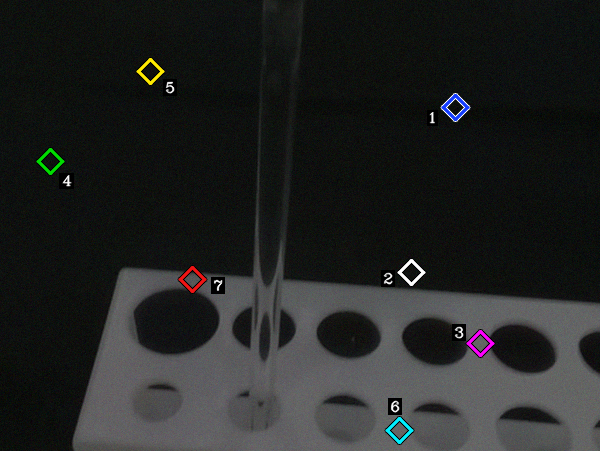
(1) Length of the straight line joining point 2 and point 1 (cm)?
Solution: 13 cm
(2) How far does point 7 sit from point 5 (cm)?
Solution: 26 cm
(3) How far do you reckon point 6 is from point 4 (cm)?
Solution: 28 cm
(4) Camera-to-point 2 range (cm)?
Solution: 42 cm
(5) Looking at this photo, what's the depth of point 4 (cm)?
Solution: 47 cm
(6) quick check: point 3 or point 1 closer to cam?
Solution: Point 3
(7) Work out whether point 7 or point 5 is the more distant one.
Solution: Point 5
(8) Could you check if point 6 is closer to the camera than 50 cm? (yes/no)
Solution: Yes
